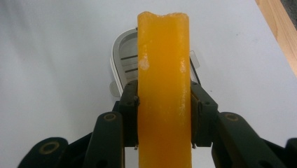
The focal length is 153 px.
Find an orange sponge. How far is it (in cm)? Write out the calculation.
Location: (164, 80)
Opposite edges: (137, 90), (190, 89)
Apparent size = sqrt((190 - 137)**2 + (90 - 89)**2) = 53 px
Real size ~ 2.9 cm
Distance = focal length * real size / apparent size = 153 * 2.9 / 53 = 8.4 cm
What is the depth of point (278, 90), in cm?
22.3
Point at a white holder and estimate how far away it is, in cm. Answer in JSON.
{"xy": [122, 64], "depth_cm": 17.1}
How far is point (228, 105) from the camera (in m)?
0.217
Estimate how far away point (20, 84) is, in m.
0.214
